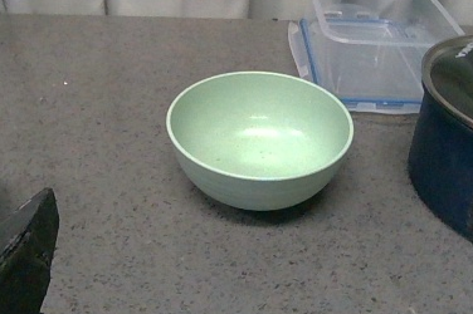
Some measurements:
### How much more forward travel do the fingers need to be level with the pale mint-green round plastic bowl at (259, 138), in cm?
28 centimetres

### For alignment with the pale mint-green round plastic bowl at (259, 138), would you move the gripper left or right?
right

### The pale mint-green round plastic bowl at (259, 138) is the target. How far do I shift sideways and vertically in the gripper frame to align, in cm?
right by 3 centimetres, down by 18 centimetres

